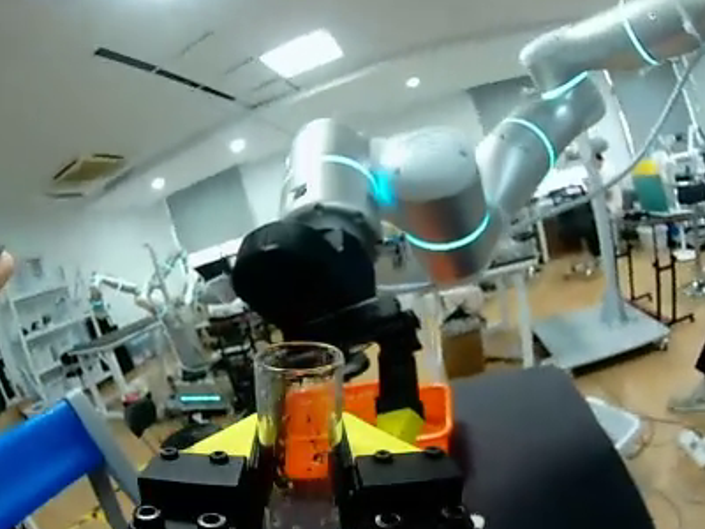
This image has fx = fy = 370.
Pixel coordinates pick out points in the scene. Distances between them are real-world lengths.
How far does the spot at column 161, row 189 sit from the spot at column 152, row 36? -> Roughly 3.82m.
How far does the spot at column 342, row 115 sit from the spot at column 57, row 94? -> Roughly 3.58m.
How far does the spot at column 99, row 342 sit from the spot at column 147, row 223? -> Roughly 3.47m.
